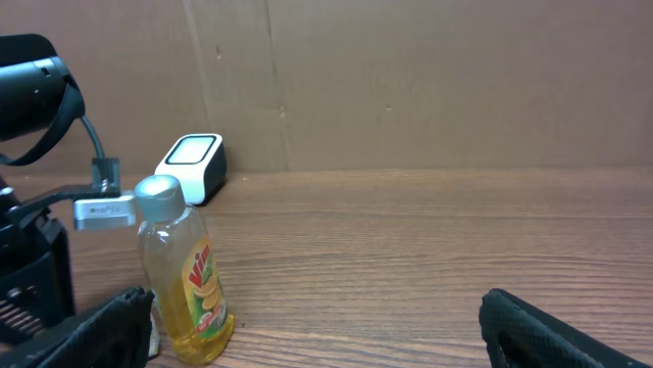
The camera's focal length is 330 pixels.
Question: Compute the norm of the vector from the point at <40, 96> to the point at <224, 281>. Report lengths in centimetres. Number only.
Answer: 24.4

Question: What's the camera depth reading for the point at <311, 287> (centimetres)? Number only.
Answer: 36.0

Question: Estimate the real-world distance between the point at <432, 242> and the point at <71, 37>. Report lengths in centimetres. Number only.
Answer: 72.5

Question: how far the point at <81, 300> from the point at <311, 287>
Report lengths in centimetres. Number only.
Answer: 26.0

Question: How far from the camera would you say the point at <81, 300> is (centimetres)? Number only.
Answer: 36.7

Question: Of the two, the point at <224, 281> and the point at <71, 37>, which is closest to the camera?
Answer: point at <224, 281>

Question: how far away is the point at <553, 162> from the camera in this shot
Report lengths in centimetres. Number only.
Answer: 57.6

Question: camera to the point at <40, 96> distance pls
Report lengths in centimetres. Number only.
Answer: 23.8

